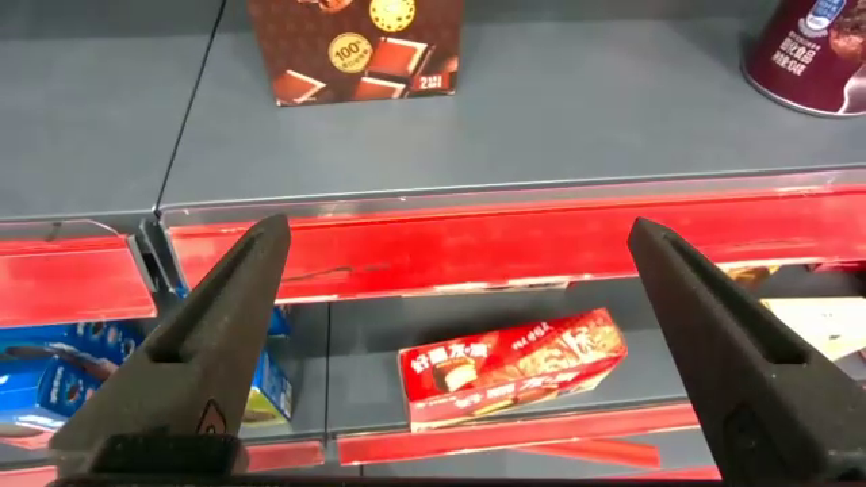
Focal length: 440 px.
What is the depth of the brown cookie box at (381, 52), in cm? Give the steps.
Real size: about 9.1 cm
Edges: (263, 52), (458, 52)
Apparent size = 458 - 263 = 195 px
Distance = focal length * real size / apparent size = 440 * 9.1 / 195 = 20.5 cm
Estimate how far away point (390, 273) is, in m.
0.205
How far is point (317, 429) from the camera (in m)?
0.537
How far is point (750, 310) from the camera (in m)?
0.087
